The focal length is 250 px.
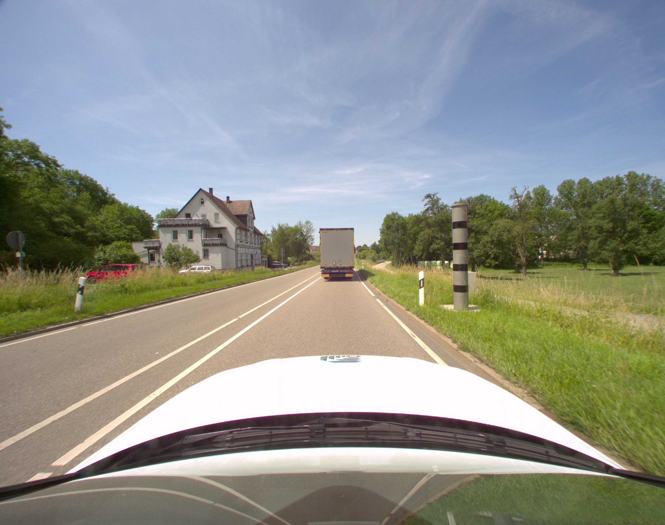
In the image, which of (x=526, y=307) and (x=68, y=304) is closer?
(x=526, y=307)

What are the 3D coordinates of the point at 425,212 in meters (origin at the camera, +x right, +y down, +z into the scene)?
(16.43, -8.85, 46.33)

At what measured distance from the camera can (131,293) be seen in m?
11.0

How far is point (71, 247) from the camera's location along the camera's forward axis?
2607 centimetres

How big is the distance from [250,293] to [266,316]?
5.97 m

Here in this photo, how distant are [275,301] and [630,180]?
309ft

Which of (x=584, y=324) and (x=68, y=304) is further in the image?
(x=68, y=304)

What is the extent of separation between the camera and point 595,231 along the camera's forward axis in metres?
41.3

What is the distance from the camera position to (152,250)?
41.4 metres

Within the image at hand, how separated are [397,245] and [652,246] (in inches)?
2263

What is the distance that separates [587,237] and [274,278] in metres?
63.6

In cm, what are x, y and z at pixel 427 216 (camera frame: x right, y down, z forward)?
(1763, -851, 4852)

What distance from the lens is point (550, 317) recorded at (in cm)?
511

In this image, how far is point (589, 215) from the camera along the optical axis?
50.7 m

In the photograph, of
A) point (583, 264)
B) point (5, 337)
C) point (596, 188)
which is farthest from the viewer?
point (596, 188)

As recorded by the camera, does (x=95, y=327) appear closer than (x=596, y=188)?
Yes

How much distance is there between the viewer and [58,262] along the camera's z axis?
26337 mm

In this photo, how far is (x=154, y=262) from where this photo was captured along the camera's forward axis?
41.5m

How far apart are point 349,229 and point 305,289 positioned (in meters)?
6.27

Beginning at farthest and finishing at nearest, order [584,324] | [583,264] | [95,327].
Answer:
[583,264], [95,327], [584,324]

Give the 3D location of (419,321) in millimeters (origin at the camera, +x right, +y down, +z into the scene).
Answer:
(1869, 1356, 5646)

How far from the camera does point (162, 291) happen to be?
11.4m

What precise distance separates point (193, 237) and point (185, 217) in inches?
198
